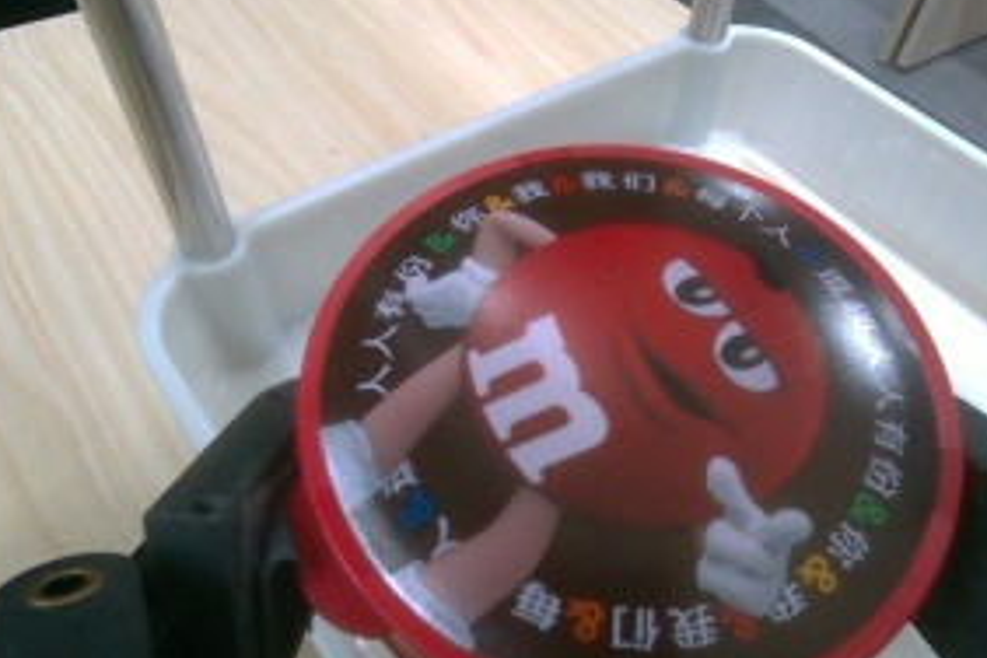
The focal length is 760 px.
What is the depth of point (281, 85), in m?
0.323
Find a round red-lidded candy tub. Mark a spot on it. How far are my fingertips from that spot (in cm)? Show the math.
Where the fingertips would meet: at (583, 408), depth: about 11.2 cm
Round red-lidded candy tub: at (624, 453), depth: about 7.5 cm
Ahead = object depth - fingertip depth = 7.5 - 11.2 = -3.7 cm
Right of the fingertips: about 0.1 cm
Down from the fingertips: about 0.2 cm
Total distance = sqrt(ahead^2 + right^2 + down^2) = sqrt((-3.7)^2 + 0.1^2 + 0.2^2) = 3.7 cm
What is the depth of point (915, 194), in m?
0.237
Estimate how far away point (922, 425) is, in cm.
7.9
